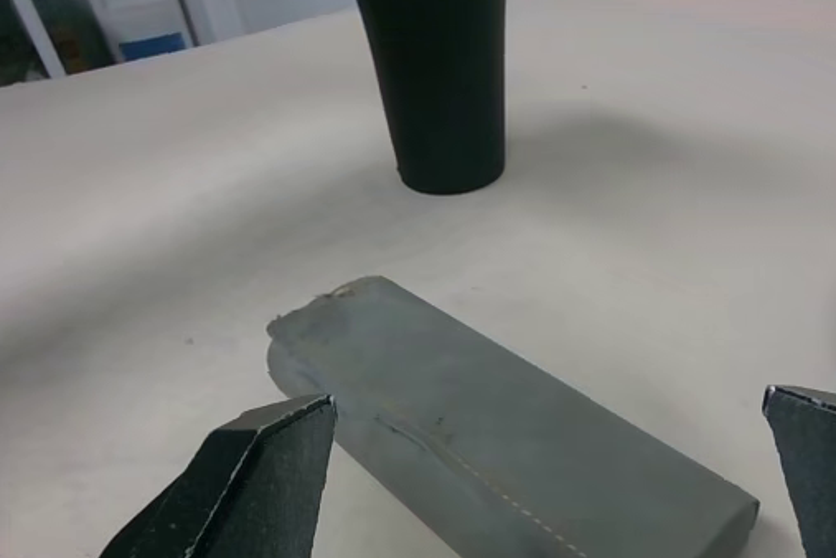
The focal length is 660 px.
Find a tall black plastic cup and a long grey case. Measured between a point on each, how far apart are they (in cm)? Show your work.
Tall black plastic cup: pixel (437, 56), depth ≈ 27.8 cm
Long grey case: pixel (510, 479), depth ≈ 15.4 cm
Gap across the image ≈ 15.6 cm
Depth gap = 27.8 - 15.4 = 12.4 cm
Distance = sqrt(gap across the image^2 + depth gap^2) = sqrt(15.6^2 + 12.4^2) = 19.9 cm
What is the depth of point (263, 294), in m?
0.278
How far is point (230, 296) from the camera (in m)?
0.280
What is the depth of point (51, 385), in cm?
24.7
